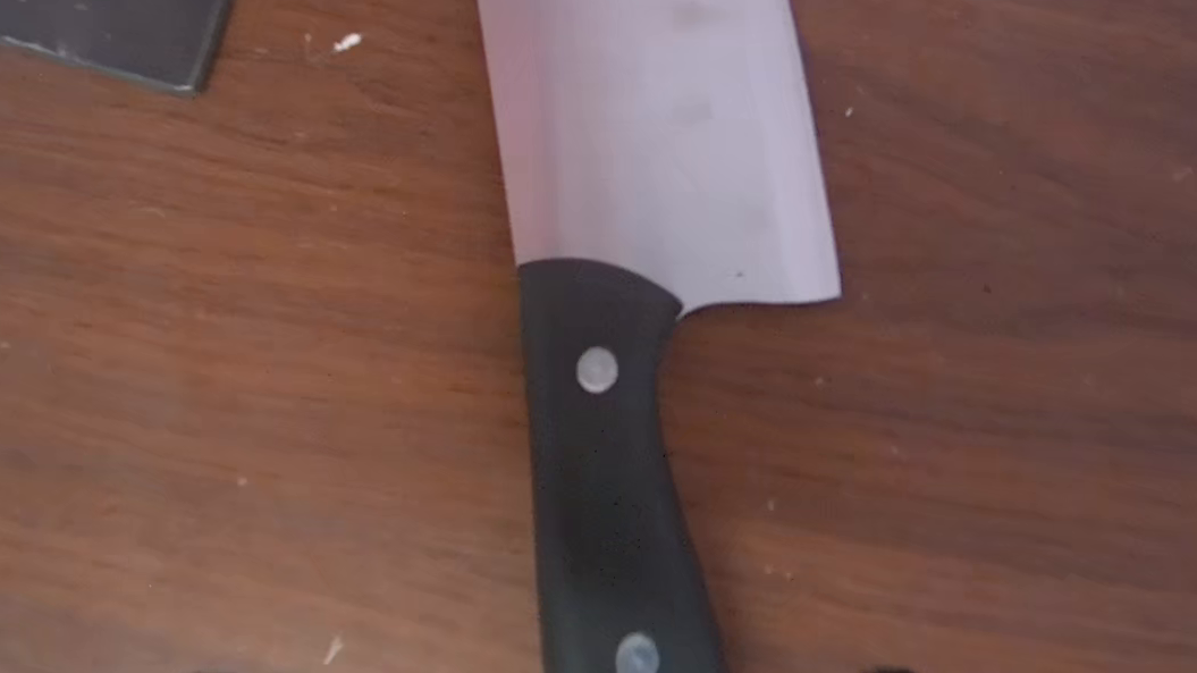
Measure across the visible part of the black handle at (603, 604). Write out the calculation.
Actual size ≈ 3.0 cm
Endpoints: (540, 614), (705, 590)
Apparent size = √((705 - 540)² + (614 - 590)²) = 167 px
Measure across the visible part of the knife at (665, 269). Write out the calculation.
Actual size ≈ 6.5 cm
Endpoints: (520, 285), (835, 251)
Apparent size = √((835 - 520)² + (285 - 251)²) = 317 px
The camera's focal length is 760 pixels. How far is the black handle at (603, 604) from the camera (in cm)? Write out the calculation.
Depth = focal length · actual size / apparent size = 760 · 3.0 / 167 = 13.7 cm
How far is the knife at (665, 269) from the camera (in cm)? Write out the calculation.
Depth = focal length · actual size / apparent size = 760 · 6.5 / 317 = 15.6 cm
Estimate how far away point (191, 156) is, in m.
0.173
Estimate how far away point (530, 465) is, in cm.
15.8
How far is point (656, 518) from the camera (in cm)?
14.0
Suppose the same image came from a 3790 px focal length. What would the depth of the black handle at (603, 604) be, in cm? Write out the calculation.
Depth = focal length · actual size / apparent size = 3790 · 3.0 / 167 = 68.1 cm
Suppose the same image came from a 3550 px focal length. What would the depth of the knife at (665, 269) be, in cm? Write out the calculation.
Depth = focal length · actual size / apparent size = 3550 · 6.5 / 317 = 72.8 cm
